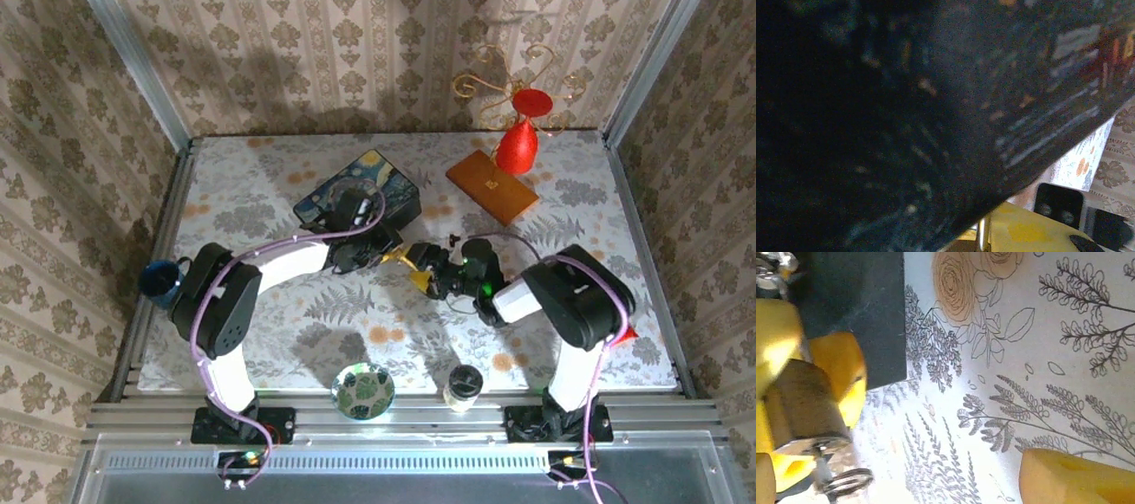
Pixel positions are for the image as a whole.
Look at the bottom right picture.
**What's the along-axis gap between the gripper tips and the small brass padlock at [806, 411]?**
1.0 cm

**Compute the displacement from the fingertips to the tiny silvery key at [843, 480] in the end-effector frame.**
left by 1.5 cm, down by 0.6 cm, forward by 0.2 cm

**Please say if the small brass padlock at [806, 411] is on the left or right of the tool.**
left

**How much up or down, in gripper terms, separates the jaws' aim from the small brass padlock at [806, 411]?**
up by 1.1 cm

